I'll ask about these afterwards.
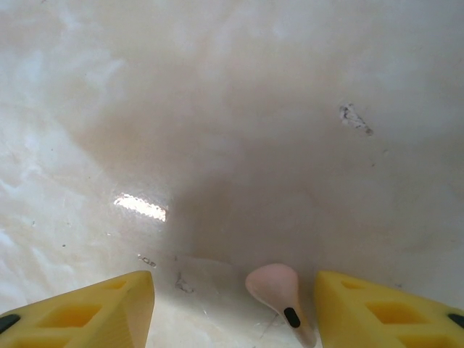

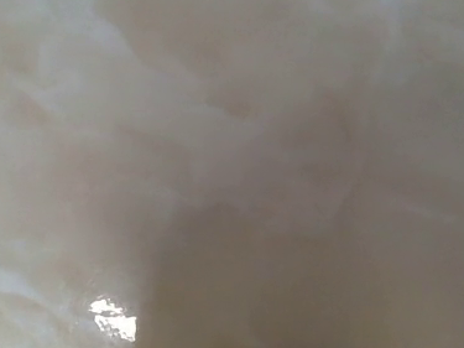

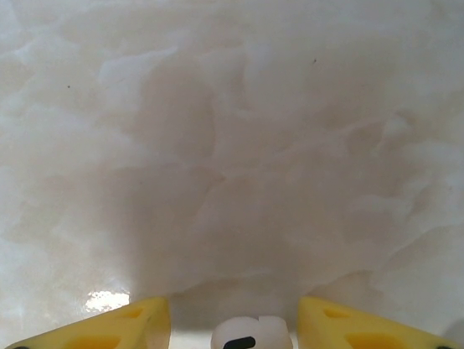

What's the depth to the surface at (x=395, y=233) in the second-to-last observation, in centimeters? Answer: Approx. 9 centimetres.
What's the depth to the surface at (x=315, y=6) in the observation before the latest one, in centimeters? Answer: Approx. 8 centimetres.
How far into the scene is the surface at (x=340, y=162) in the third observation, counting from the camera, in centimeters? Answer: Approx. 9 centimetres.
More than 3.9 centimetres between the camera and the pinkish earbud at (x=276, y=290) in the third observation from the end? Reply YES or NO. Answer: YES.
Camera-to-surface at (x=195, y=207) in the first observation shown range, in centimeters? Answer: Approx. 10 centimetres.
